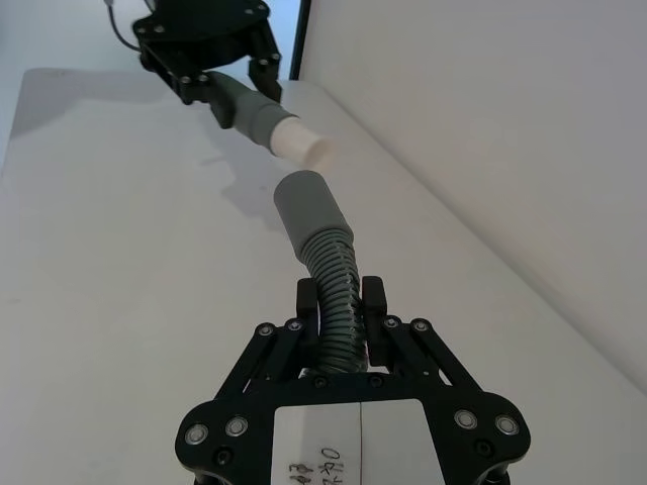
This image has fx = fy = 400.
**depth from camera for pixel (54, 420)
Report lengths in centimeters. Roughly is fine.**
~24 cm

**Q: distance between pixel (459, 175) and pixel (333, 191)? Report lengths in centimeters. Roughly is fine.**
~17 cm

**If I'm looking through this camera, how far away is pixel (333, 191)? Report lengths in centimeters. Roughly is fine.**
~49 cm

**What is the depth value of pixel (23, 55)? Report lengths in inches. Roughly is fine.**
~35 in

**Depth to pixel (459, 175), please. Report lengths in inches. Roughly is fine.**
~20 in

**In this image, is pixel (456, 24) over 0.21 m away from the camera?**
yes

